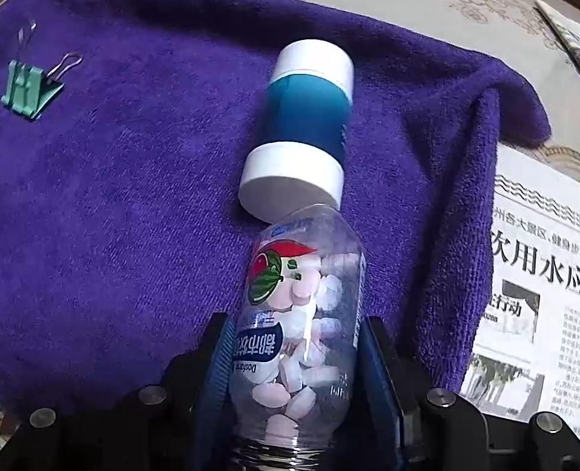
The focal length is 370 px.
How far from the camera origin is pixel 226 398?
9.2 cm

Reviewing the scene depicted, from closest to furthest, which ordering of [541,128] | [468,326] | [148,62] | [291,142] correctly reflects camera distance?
[468,326]
[291,142]
[541,128]
[148,62]

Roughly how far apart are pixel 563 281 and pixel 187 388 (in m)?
0.168

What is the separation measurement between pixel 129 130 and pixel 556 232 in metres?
0.217

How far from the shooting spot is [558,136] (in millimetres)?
185

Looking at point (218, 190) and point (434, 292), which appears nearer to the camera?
point (434, 292)

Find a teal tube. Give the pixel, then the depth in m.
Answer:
(306, 120), 0.124 m

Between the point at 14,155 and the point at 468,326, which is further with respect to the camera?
the point at 14,155

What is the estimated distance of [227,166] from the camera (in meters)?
0.154

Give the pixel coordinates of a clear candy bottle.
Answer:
[298, 338]

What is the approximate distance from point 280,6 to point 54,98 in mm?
135

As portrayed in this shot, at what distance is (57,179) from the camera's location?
0.491 feet

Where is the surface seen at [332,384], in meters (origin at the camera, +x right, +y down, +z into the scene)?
(0.011, 0.038, 0.090)

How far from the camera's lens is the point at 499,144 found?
17.5 centimetres

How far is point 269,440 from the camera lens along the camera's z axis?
83 millimetres

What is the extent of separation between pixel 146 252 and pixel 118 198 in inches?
1.18

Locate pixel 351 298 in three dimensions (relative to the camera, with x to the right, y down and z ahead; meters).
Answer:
(0.017, 0.017, 0.102)

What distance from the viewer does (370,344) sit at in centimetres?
9.6

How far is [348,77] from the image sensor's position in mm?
144
